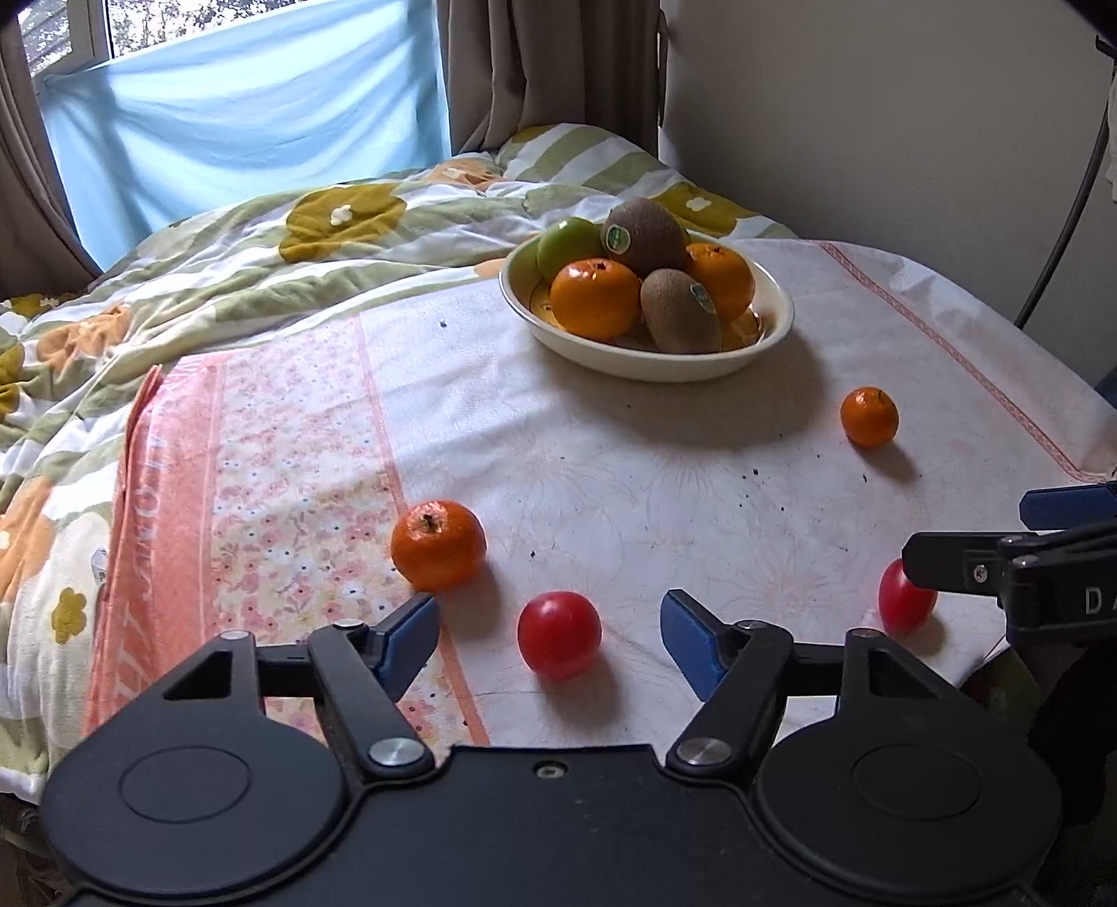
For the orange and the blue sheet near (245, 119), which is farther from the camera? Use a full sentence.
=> Between the blue sheet and the orange, the one that lies farther from the camera is the blue sheet.
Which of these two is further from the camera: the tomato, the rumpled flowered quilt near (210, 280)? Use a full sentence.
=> Looking at the tomato and the rumpled flowered quilt, the one further back is the rumpled flowered quilt.
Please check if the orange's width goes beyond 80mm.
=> no
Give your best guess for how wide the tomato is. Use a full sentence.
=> To grasp the tomato, the gripper must open about 32mm.
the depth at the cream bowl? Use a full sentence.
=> The distance between the lens and the cream bowl is 325mm.
